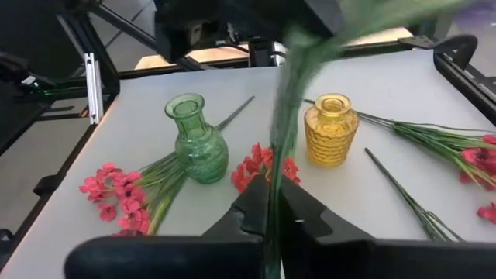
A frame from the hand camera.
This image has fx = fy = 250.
Question: I'm curious how wide the yellow vase at pixel x=329, y=127 is. [centimetres]
Answer: 6.8

Question: Camera-to-green vase at pixel x=197, y=139 range (centimetres)?
Answer: 33.4

